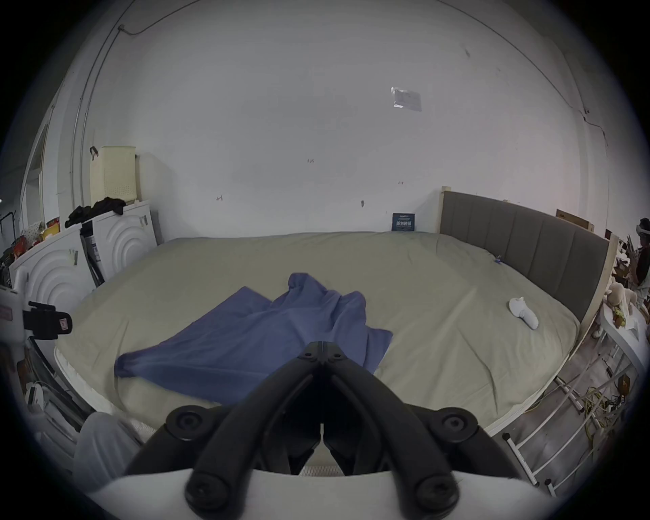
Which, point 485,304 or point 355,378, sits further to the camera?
point 485,304

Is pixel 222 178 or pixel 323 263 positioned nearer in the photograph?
pixel 323 263

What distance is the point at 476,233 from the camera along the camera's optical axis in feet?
2.709

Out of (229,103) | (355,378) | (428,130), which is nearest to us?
(355,378)

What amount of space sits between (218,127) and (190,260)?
36.26 inches

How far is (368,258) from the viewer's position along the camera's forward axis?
78.4cm

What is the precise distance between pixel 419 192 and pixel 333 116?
2.542 feet

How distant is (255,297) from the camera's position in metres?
0.514

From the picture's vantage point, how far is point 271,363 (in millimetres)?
312

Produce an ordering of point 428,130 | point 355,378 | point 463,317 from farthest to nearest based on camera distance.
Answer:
1. point 428,130
2. point 463,317
3. point 355,378

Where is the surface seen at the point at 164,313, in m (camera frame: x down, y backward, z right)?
(0.155, -0.417, -0.469)

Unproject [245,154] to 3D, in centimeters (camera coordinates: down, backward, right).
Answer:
(-68.6, -106.0, -51.4)

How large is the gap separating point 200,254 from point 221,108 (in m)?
1.005

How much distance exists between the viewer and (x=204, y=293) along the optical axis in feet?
1.740

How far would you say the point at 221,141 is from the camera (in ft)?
3.306

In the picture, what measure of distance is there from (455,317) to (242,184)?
4.309 feet

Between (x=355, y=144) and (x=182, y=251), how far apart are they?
1.231 meters

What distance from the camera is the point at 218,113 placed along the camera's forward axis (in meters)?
0.924

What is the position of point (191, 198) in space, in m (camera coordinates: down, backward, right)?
(-0.450, -1.132, -0.967)

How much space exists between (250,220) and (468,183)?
1.681 meters

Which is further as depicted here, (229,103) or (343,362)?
(229,103)

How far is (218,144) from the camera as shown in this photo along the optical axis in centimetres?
101.4

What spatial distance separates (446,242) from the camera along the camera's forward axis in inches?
38.04
